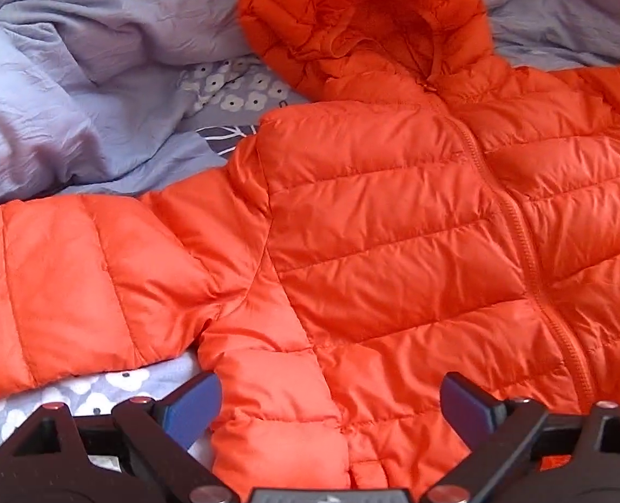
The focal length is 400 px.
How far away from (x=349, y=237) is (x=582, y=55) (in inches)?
14.60

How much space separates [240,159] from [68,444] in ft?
0.82

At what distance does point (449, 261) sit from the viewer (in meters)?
0.23

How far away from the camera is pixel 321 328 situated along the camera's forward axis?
241 millimetres

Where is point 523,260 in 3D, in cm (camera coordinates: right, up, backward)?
(13.0, -0.3, -22.3)

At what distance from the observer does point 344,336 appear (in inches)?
9.33

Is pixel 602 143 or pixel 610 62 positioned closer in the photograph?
pixel 602 143

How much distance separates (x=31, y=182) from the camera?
0.859ft

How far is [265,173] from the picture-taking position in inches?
11.10

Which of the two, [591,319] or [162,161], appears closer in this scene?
[591,319]

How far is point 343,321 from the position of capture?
238 mm

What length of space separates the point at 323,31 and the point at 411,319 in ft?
0.87

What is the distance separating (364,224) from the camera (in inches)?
10.01

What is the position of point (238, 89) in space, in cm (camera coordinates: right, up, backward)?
(-7.2, 16.3, -37.9)

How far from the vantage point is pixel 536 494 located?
0.05 metres

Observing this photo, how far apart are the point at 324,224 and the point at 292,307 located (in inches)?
2.21

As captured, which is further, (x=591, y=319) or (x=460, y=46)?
(x=460, y=46)

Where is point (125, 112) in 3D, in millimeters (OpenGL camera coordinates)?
(-174, 135, -339)

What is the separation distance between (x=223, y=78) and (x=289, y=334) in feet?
0.90

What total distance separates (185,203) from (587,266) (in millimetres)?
274

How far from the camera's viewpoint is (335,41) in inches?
13.27
